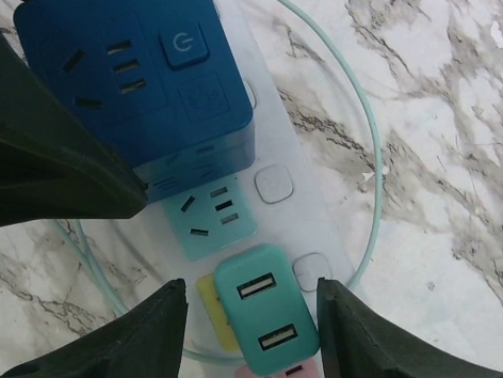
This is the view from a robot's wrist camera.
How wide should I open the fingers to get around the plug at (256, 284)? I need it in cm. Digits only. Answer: 2.5
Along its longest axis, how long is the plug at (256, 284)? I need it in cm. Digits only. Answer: 4.0
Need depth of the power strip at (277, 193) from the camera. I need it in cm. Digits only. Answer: 18.6
